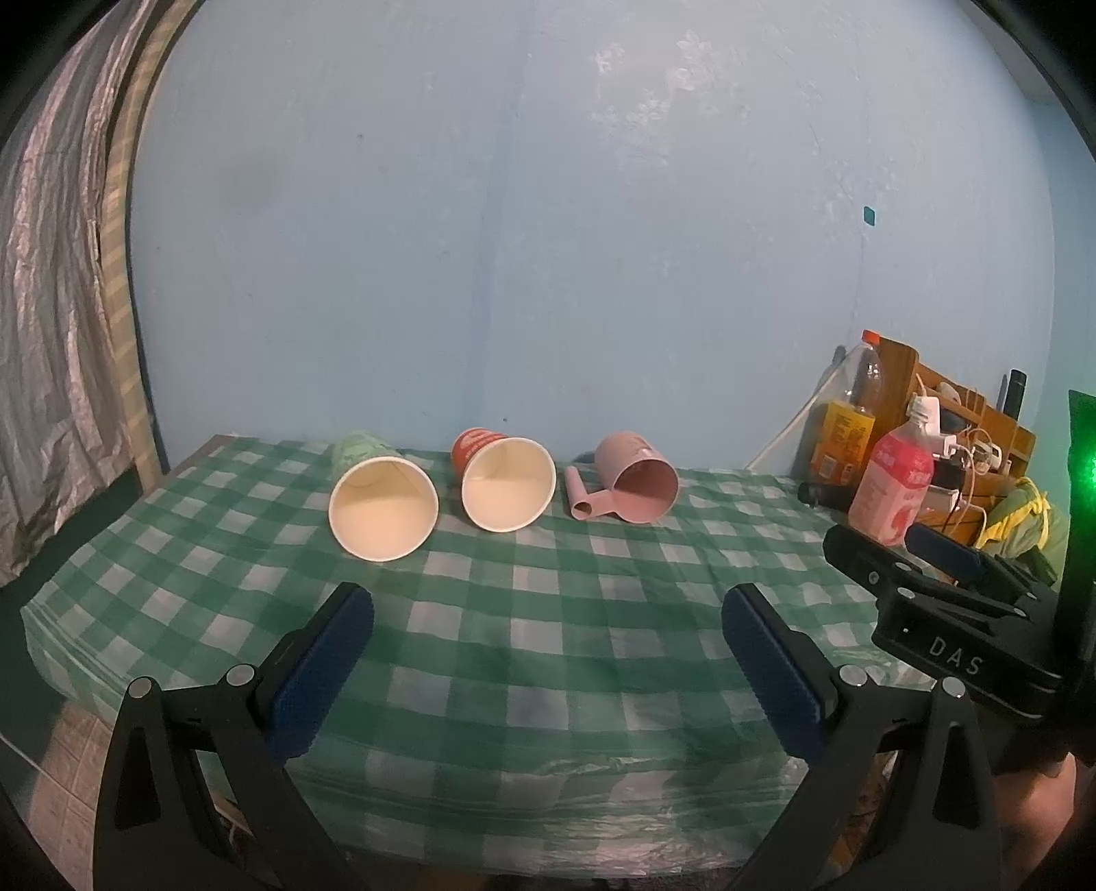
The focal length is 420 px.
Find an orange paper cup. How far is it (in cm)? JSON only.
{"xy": [505, 489], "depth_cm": 40.7}
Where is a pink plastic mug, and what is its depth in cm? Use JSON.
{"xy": [633, 485], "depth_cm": 46.6}
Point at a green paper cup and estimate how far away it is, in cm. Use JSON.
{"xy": [381, 499], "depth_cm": 34.4}
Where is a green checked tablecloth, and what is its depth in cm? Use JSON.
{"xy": [548, 617], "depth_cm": 28.9}
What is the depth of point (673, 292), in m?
0.481
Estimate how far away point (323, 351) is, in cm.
45.2
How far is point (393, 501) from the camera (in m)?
0.343
